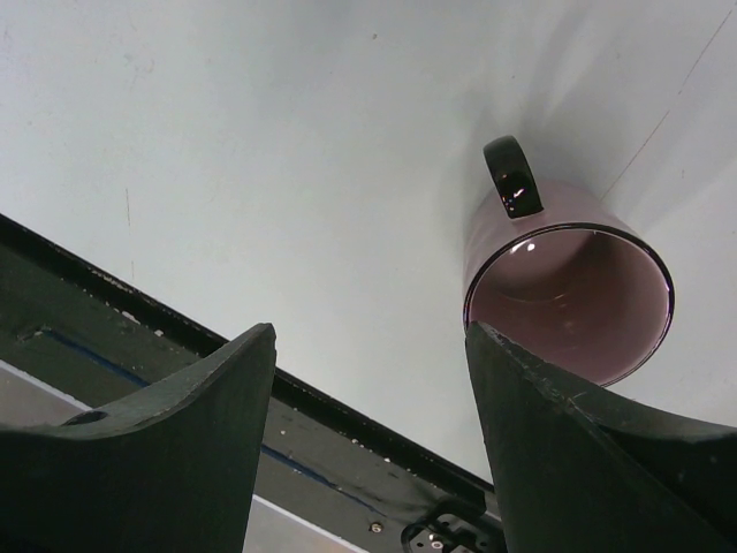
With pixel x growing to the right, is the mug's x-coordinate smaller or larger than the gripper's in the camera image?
Larger

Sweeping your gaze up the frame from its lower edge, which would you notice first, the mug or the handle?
The mug

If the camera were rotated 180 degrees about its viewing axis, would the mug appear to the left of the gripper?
Yes

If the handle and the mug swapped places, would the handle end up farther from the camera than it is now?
Yes

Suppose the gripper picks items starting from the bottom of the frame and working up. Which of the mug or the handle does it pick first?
The mug

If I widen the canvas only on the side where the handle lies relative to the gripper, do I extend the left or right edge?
Right

